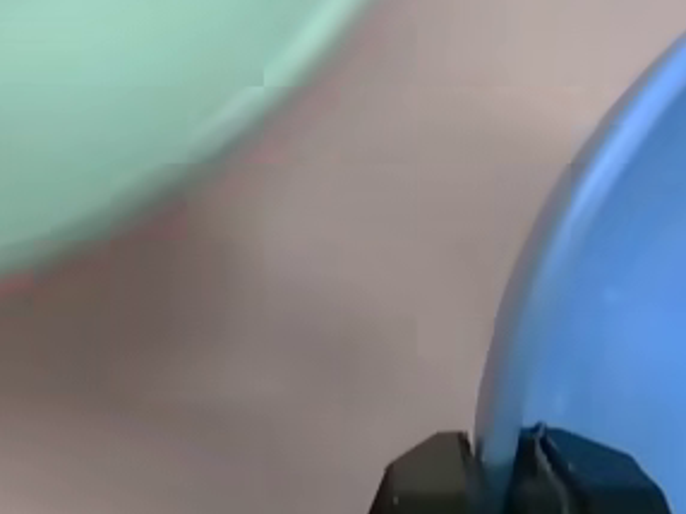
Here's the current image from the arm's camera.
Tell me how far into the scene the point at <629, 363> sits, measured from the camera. 11.6 centimeters
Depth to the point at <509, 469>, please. 8.5 centimeters
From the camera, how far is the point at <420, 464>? 8.2 centimeters
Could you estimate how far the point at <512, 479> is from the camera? 8.4 centimeters
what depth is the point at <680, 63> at 8.0 centimeters
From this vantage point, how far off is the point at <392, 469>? 8.1 centimeters
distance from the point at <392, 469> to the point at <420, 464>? 0.3 centimeters
